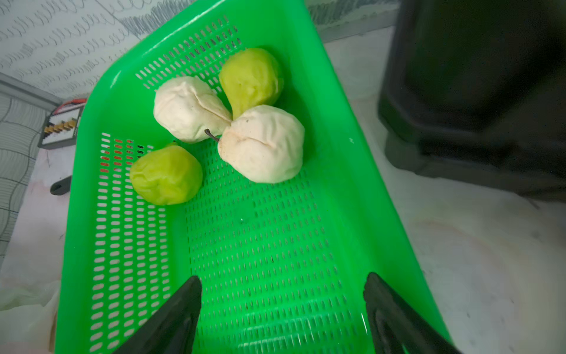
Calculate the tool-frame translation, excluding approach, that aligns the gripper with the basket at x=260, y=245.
Left 0.9 inches, down 2.9 inches.

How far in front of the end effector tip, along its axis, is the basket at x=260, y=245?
3.8 inches.

